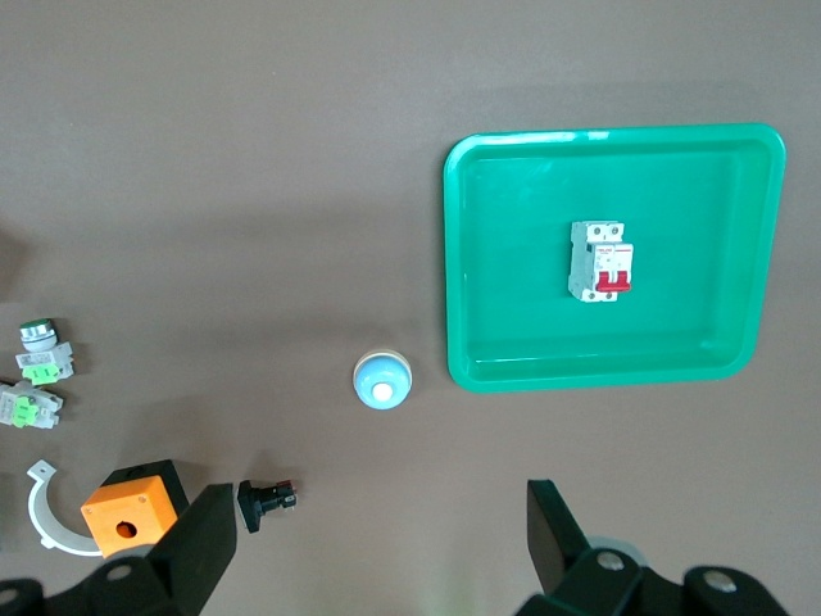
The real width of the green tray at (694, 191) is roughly 33.2 cm.
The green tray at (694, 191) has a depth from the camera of 50.9 cm.
